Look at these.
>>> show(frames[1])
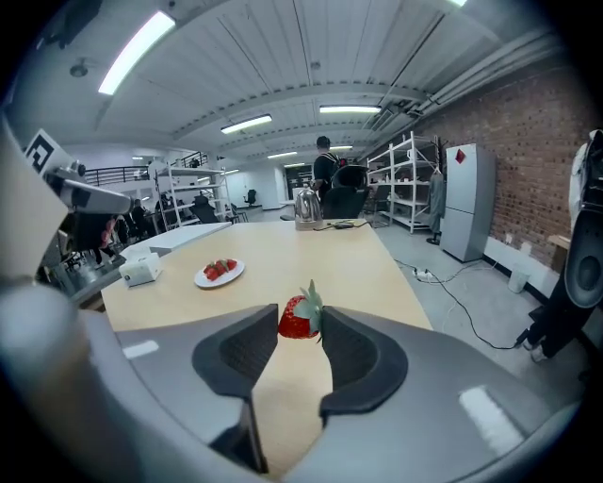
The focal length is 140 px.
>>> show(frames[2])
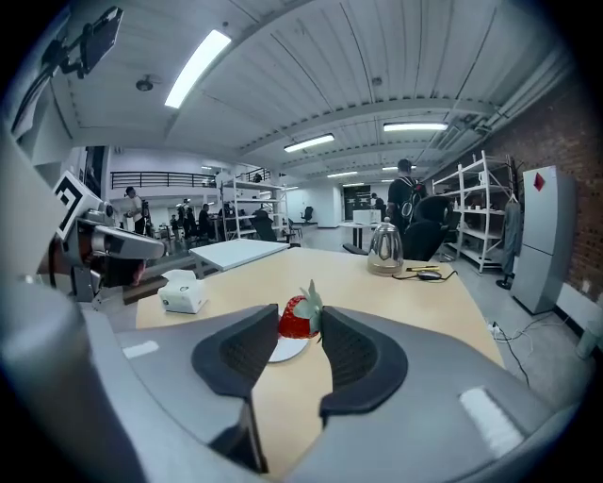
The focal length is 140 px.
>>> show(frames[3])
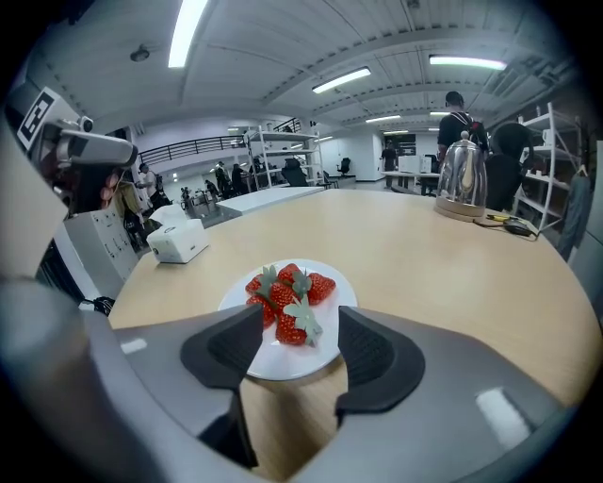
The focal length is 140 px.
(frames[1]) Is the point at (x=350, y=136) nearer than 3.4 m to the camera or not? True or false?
False
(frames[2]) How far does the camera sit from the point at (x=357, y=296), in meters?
The point at (x=357, y=296) sits 0.42 m from the camera.
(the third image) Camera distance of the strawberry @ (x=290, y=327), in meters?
The strawberry @ (x=290, y=327) lies at roughly 0.11 m from the camera.
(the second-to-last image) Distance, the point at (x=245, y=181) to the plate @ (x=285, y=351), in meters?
The plate @ (x=285, y=351) lies at a distance from the point at (x=245, y=181) of about 3.48 m.
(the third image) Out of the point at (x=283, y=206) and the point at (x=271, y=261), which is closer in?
Between the point at (x=271, y=261) and the point at (x=283, y=206), the nearer to the camera turns out to be the point at (x=271, y=261).
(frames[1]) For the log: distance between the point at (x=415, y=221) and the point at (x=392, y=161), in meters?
The vector from the point at (x=415, y=221) to the point at (x=392, y=161) has a length of 1.53 m.
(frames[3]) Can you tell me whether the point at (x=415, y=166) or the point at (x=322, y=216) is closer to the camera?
Checking the point at (x=415, y=166) against the point at (x=322, y=216), the one with less depth is the point at (x=322, y=216).
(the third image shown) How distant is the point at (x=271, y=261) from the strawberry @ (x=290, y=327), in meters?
The distance of the strawberry @ (x=290, y=327) from the point at (x=271, y=261) is about 0.14 m.
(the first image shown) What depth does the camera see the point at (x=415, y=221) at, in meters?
In camera coordinates, the point at (x=415, y=221) has a depth of 2.60 m.
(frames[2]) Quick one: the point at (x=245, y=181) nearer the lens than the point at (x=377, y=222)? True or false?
False
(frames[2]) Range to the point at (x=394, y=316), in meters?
The picture puts the point at (x=394, y=316) at a depth of 0.31 m.
